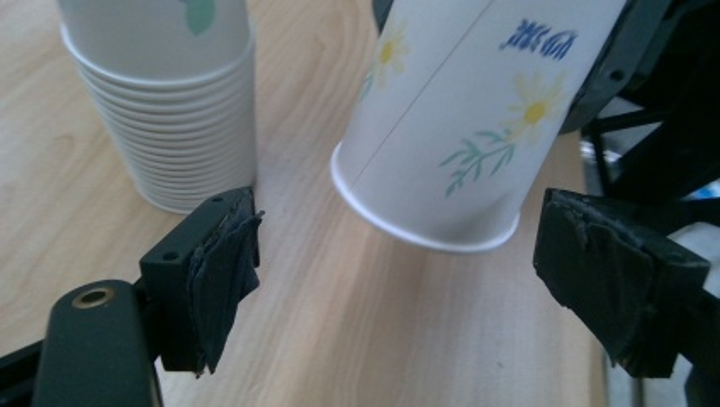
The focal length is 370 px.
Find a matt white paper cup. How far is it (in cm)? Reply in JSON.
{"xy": [483, 63], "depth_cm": 9.4}
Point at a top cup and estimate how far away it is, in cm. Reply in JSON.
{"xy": [158, 43], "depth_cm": 12.8}
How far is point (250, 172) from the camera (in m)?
0.221
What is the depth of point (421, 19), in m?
0.097
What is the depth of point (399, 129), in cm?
11.0
